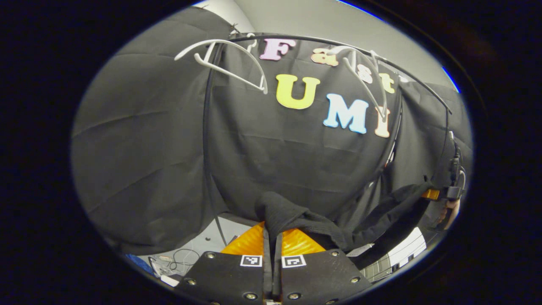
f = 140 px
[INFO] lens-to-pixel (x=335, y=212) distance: 92.3 cm
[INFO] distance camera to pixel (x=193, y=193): 81.0 cm
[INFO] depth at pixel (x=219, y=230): 57.0 cm
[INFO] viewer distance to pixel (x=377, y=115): 73.2 cm
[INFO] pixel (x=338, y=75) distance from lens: 74.4 cm
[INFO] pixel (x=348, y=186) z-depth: 85.9 cm
